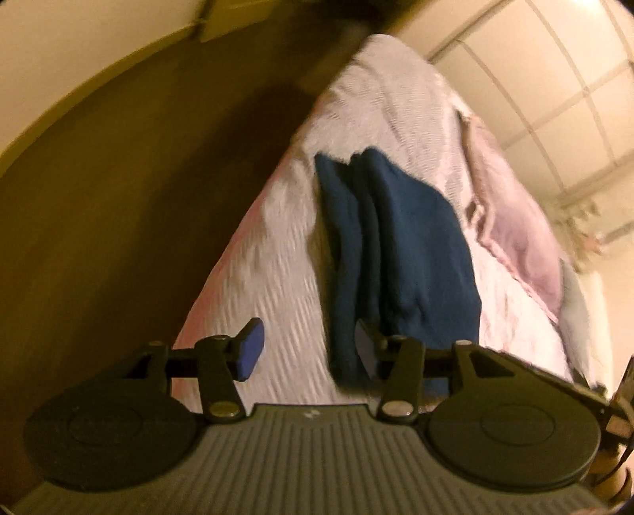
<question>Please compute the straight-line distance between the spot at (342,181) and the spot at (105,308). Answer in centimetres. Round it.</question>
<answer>around 77 centimeters</answer>
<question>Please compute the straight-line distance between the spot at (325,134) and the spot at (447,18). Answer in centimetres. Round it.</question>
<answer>around 180 centimeters</answer>
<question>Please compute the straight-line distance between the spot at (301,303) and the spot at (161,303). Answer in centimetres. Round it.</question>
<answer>around 71 centimeters</answer>
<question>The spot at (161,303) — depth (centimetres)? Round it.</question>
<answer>around 81 centimeters</answer>
